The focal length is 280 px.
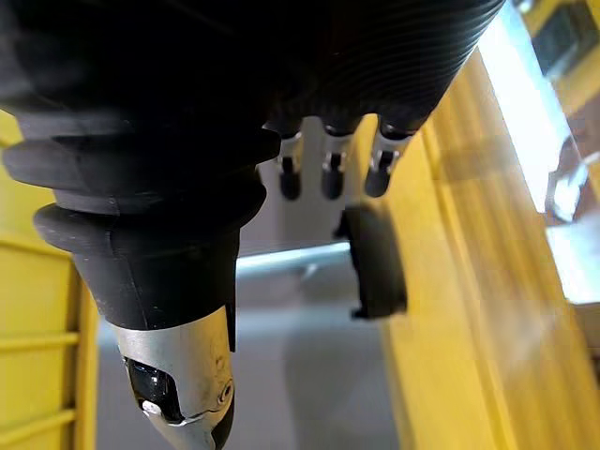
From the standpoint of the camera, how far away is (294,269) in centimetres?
90.1

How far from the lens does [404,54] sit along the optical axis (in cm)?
7.7

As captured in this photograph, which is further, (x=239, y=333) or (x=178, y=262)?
(x=239, y=333)

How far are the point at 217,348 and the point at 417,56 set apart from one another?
99 mm

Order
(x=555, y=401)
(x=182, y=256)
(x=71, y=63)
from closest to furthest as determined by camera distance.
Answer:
(x=71, y=63), (x=182, y=256), (x=555, y=401)

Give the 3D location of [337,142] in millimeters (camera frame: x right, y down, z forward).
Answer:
(22, -47, 142)

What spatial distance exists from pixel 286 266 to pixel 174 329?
83.6 centimetres

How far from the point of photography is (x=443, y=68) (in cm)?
8.1

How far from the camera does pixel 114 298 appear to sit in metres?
0.07

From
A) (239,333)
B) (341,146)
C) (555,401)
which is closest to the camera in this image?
(341,146)

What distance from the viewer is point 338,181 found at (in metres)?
0.17

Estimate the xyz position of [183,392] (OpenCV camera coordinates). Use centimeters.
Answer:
(-3.2, 4.5, 8.2)

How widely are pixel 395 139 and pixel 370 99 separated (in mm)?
48

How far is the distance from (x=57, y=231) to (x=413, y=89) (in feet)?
0.34

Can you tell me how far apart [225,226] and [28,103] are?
0.132ft

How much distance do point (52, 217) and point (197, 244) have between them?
0.03 meters

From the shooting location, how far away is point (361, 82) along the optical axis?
8.7cm

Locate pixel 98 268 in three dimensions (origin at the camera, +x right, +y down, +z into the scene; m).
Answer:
(-0.045, 0.007, 0.065)

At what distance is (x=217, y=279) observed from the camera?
0.07m

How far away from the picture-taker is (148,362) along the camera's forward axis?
7.8cm

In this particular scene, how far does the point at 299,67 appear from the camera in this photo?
0.232ft

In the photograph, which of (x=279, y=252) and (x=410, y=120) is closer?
(x=410, y=120)
